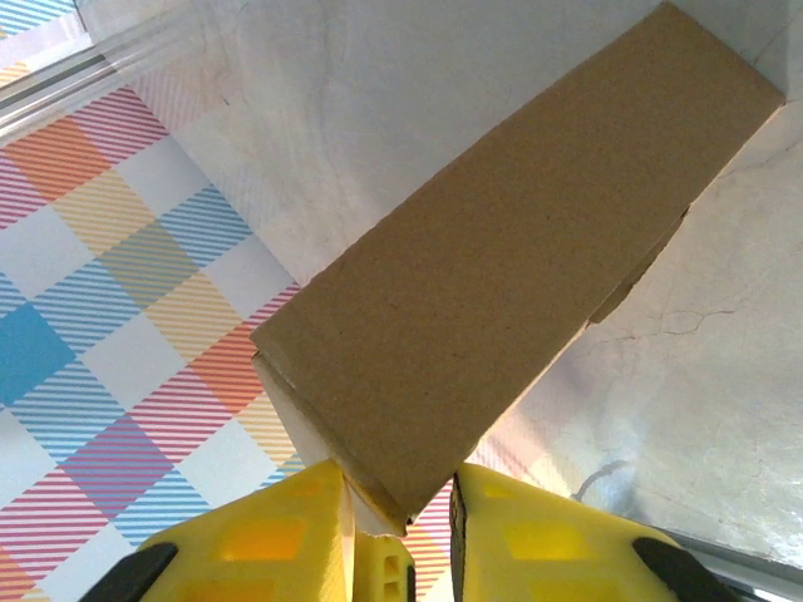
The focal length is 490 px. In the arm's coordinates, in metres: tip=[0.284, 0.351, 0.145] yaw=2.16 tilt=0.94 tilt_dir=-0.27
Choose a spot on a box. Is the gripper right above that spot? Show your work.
Box: pixel (527, 238)
Where the gripper would land: (403, 488)
Gap right in the image ≈ -0.014 m, ignoring height (the point only appears right of the landing spot because of the viewpoint)
Gap up in the image ≈ 0.019 m
Image right, in the arm's axes = (cos(yaw), sin(yaw)) = (cos(2.16), sin(2.16)) = (-0.556, 0.831)
Image up, in the arm's axes = (-sin(yaw), cos(yaw)) = (-0.831, -0.556)
Move = gap right * image right + gap up * image up = -0.014 * (-0.556, 0.831) + 0.019 * (-0.831, -0.556) = (-0.008, -0.022) m
New position = tip + move = (0.284, 0.351) + (-0.008, -0.022) = (0.276, 0.329) m
Length of the move = sqrt((-0.008)^2 + (-0.022)^2) = 0.023 m
Lined up (within 0.02 m)? 0.023 >= 0.02, so no
